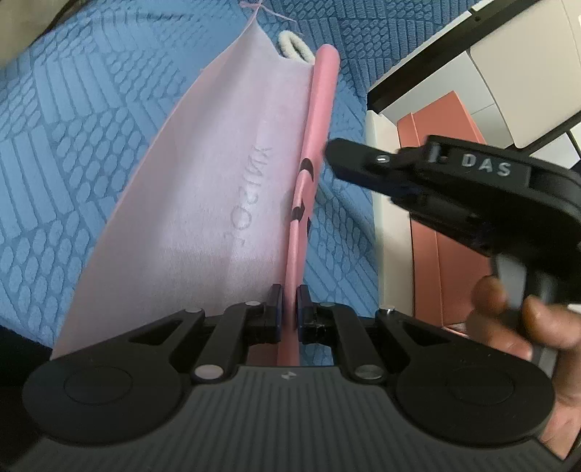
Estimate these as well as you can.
Which is the closer of the two, the spot at 380,11 or the spot at 392,320?
1. the spot at 392,320
2. the spot at 380,11

1. the spot at 392,320

Tell me if the spot at 312,244 is farther away than the spot at 430,308.
1. Yes
2. No

2. No

Find out if the spot at 280,449 is farther than 7 cm from the camera
1. No
2. Yes

1. No

How distant is the spot at 169,223 from the spot at 312,244?
1. 7.4 cm
2. 4.8 cm
3. 11.3 cm
4. 3.1 cm

3. 11.3 cm

Measure how far the spot at 148,172 and the spot at 280,449 are from each other.
1. 9.5 cm
2. 16.0 cm

2. 16.0 cm

Is the spot at 148,172 less than 36 cm out from the lens?
1. No
2. Yes

2. Yes

